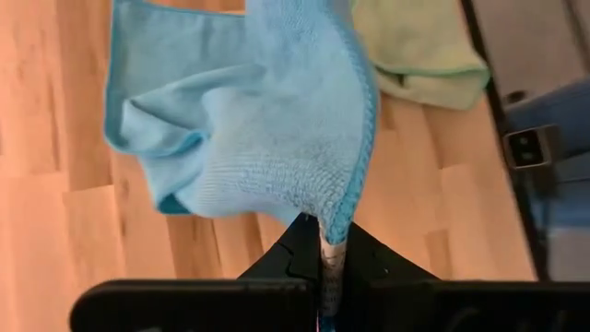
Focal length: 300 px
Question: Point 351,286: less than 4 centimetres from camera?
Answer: nope

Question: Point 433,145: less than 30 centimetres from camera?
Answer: nope

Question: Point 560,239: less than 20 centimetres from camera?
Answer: nope

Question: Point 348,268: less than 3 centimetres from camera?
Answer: nope

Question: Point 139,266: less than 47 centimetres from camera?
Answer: yep

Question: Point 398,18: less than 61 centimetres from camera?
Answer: yep

